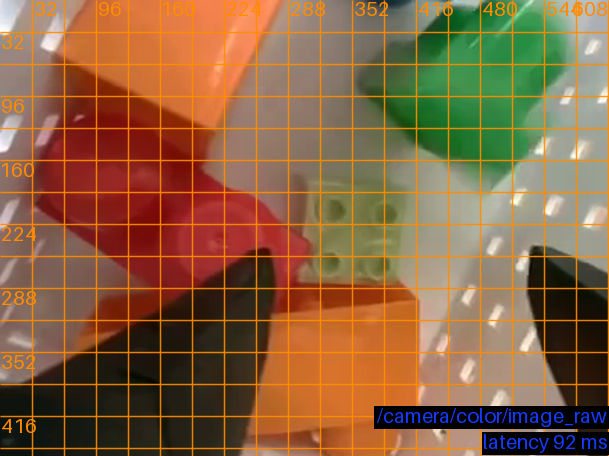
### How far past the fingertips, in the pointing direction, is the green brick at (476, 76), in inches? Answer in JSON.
{"estimate_in": 1.4}

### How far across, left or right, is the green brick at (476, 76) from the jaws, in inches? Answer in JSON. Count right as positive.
{"right_in": 0.7}

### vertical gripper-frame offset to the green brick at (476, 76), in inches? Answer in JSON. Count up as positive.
{"up_in": 1.5}

